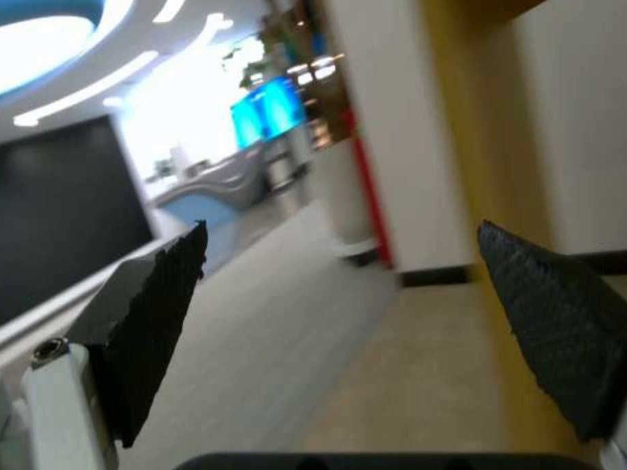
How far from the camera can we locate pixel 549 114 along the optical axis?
843 millimetres

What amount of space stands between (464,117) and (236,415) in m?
0.975

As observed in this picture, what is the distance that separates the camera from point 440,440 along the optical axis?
687 mm

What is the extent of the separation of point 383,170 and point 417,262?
28.4cm

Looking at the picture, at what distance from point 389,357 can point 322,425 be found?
25.3cm

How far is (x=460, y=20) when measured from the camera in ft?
1.317

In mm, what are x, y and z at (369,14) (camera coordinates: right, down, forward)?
(177, -520, 1045)

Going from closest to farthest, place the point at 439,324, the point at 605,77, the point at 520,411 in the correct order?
the point at 520,411
the point at 605,77
the point at 439,324

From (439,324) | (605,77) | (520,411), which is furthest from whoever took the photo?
(439,324)

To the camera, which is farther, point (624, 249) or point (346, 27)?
point (346, 27)

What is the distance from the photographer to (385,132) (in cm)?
114.3

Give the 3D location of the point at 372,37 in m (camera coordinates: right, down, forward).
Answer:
(0.189, -0.472, 1.062)

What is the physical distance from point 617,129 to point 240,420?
116.2 cm

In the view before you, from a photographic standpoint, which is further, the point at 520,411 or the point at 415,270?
the point at 415,270

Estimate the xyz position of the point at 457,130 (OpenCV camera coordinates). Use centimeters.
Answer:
(16.4, -8.9, 37.7)

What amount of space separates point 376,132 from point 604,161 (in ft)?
2.049

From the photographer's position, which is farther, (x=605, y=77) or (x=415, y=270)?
(x=415, y=270)

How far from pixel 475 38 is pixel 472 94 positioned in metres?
0.077

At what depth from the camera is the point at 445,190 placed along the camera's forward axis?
1.067 meters

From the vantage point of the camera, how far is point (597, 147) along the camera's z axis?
80.2cm

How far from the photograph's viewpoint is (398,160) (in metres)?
1.144

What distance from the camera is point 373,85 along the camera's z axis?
1.116 m

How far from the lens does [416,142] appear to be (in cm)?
108.3
